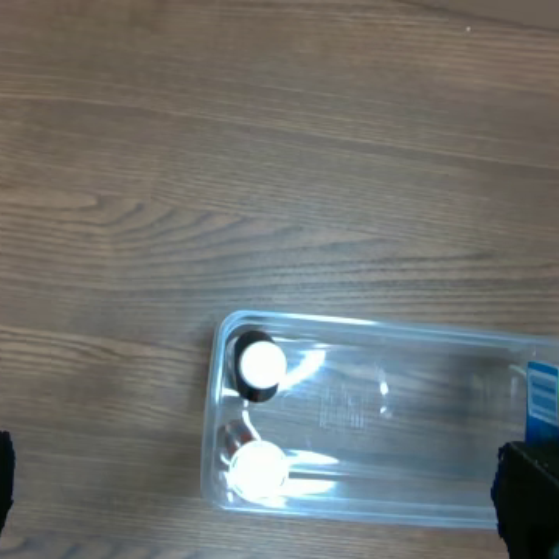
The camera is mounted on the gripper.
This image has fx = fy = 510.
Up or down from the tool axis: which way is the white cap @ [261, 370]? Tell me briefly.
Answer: You'd move down.
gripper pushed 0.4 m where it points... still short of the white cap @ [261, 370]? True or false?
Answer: false
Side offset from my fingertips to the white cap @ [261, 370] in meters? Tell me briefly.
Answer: For the white cap @ [261, 370]: 0.006 m right.
